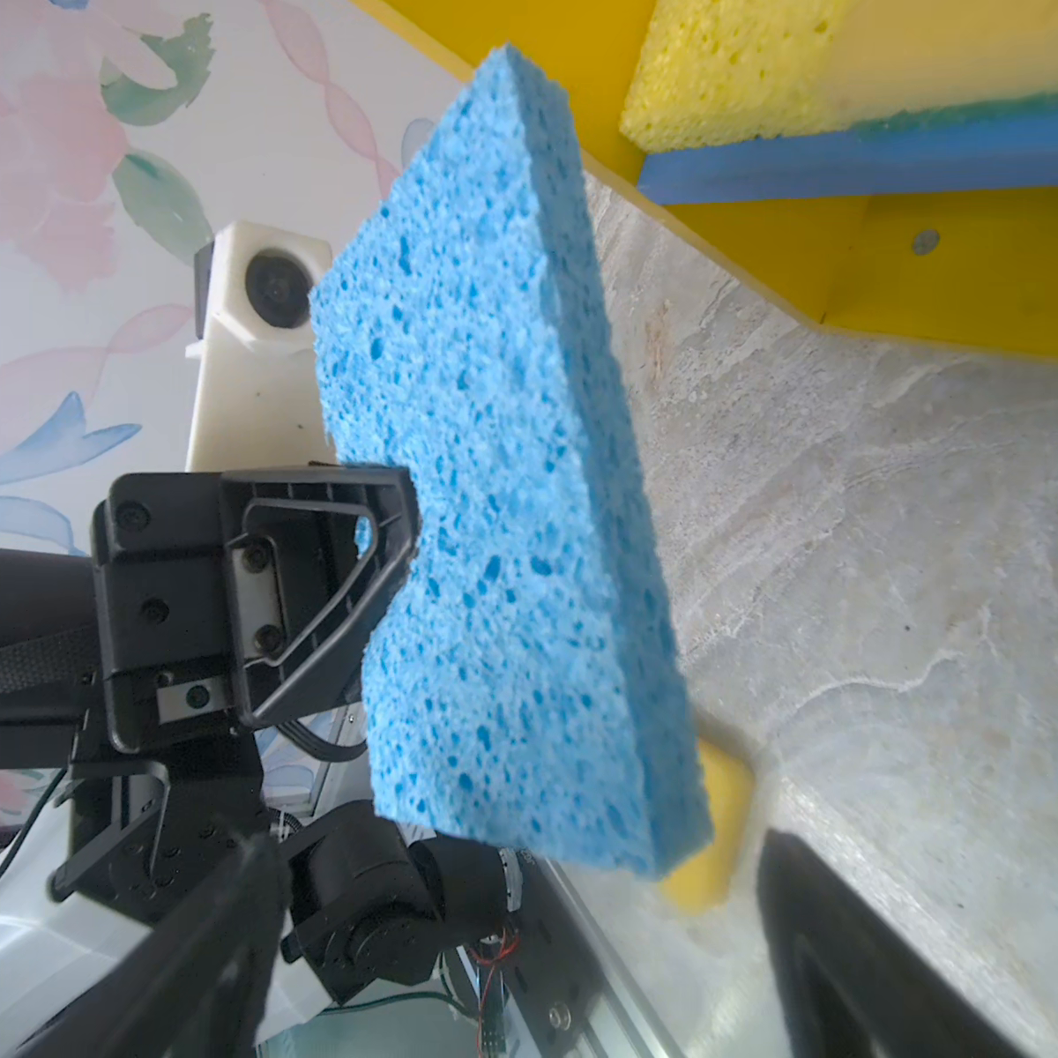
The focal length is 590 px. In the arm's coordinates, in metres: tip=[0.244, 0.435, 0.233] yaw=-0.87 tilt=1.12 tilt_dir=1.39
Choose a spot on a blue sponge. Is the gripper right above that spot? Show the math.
Blue sponge: pixel (526, 703)
Where the gripper would land: (967, 782)
Offset right in the picture: about 0.008 m (as if seen from straight overhead; perspective puts the point's pixel left of the landing spot)
Offset up in the picture: about 0.023 m
Picture right, in the arm's axes = (cos(yaw), sin(yaw)) = (cos(-0.87), sin(-0.87)) = (0.645, -0.764)
Picture up, in the arm's axes = (-sin(yaw), cos(yaw)) = (0.764, 0.645)
Move = offset right * picture right + offset up * picture up = 0.008 * (0.645, -0.764) + 0.023 * (0.764, 0.645) = (0.023, 0.009) m
Target = tip + move = (0.244, 0.435) + (0.023, 0.009) = (0.267, 0.444) m
Length of the move = sqrt(0.023^2 + 0.009^2) = 0.025 m
Lined up (within 0.02 m)? 0.025 >= 0.02, so no
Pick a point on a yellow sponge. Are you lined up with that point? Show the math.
Yellow sponge: pixel (697, 887)
Where the gripper would land: (967, 782)
Offset right in the picture: about -0.113 m
Offset up in the picture: about -0.049 m
Picture right, in the arm's axes = (cos(yaw), sin(yaw)) = (cos(-0.87), sin(-0.87)) = (0.645, -0.764)
Picture up, in the arm's axes = (-sin(yaw), cos(yaw)) = (0.764, 0.645)
Move = offset right * picture right + offset up * picture up = -0.113 * (0.645, -0.764) + (-0.049) * (0.764, 0.645) = (-0.110, 0.055) m
Target = tip + move = (0.244, 0.435) + (-0.110, 0.055) = (0.134, 0.490) m
Length of the move = sqrt((-0.110)^2 + 0.055^2) = 0.123 m
Lined up (within 0.02 m)? 0.123 >= 0.02, so no
